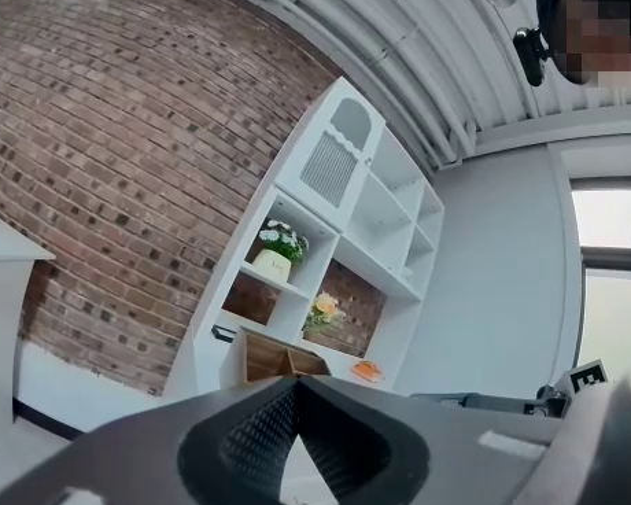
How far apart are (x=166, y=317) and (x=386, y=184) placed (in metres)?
1.393

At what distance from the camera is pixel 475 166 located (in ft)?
5.396

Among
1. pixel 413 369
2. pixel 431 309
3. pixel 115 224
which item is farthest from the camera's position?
pixel 431 309

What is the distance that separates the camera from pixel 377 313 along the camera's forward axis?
1368 millimetres

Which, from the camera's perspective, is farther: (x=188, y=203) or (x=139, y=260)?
(x=188, y=203)

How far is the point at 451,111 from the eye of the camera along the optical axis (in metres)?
1.213

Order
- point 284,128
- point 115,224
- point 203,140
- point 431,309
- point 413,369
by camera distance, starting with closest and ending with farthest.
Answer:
point 115,224 → point 203,140 → point 284,128 → point 413,369 → point 431,309

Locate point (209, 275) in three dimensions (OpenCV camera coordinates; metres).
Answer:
(-0.432, 0.087, 0.774)

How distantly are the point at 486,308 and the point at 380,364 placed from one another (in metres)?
0.772

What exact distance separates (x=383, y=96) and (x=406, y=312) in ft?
5.205

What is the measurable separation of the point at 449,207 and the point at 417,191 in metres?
0.785

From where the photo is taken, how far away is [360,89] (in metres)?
1.373

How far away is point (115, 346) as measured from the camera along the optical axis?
53.3 centimetres

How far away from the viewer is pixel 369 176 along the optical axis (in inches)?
34.48

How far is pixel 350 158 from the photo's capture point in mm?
788

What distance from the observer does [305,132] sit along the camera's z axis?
66.8cm

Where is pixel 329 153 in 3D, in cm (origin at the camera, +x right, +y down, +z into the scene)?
(5.6, -36.5, 73.2)

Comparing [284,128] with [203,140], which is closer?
[203,140]

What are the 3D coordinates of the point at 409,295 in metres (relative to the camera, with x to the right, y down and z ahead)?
(0.530, 0.234, 1.101)

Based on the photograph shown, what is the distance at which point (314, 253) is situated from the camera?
30.76 inches

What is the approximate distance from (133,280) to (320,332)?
3.020 ft

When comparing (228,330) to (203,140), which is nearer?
(228,330)

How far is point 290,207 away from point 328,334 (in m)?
0.766
